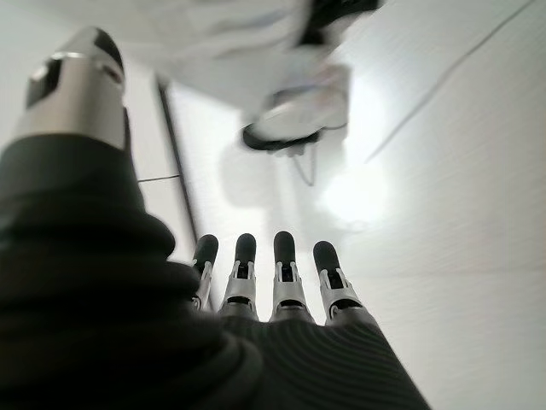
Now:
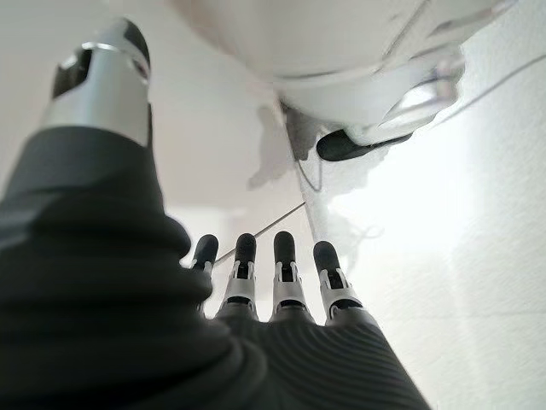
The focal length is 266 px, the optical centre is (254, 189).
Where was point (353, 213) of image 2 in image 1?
[229, 190]
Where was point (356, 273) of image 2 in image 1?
[229, 244]
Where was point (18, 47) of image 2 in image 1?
out of view
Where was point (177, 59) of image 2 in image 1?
out of view
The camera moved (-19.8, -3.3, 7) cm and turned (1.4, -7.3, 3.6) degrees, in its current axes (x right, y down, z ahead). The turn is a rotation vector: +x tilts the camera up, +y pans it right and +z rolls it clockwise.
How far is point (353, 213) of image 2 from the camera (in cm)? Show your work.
Match in image 1: (229, 190)
Lens distortion: small
With the camera's turn undone = (229, 190) rotated by (-1.4, 7.3, -3.6) degrees = (263, 197)
Disparity in x = 263 - 353 = -90 px
Pixels from centre = 263 - 254 = 9 px
Depth = (focal length · move right - pixels from centre · move ahead) / disparity = (266 · (-19.8) - 9 · 7) / (-90) = (-5266.8 - 63) / (-90) = -5329.8 / (-90) = 59.2 cm
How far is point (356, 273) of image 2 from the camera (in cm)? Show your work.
Match in image 1: (229, 244)
Lens distortion: small
With the camera's turn undone = (229, 244) rotated by (-1.4, 7.3, -3.6) degrees = (267, 251)
Disparity in x = 267 - 356 = -89 px
Pixels from centre = 267 - 254 = 13 px
Depth = (focal length · move right - pixels from centre · move ahead) / disparity = (266 · (-19.8) - 13 · 7) / (-89) = (-5266.8 - 91) / (-89) = -5357.8 / (-89) = 60.2 cm
